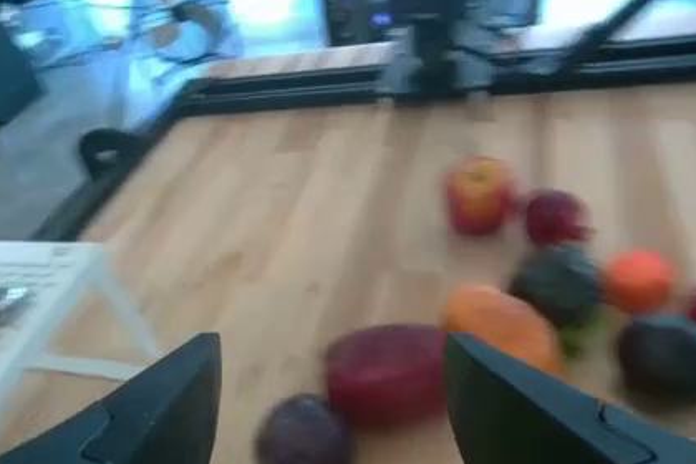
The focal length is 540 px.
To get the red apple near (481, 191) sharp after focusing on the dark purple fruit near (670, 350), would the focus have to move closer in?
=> No.
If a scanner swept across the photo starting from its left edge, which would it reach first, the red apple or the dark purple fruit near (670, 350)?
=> The red apple.
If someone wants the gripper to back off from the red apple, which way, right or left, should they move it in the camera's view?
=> Left.
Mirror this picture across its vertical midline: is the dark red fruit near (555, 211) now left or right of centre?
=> Left.
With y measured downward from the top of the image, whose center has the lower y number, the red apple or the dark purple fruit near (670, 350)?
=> The red apple.
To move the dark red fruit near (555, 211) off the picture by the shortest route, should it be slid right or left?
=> Right.
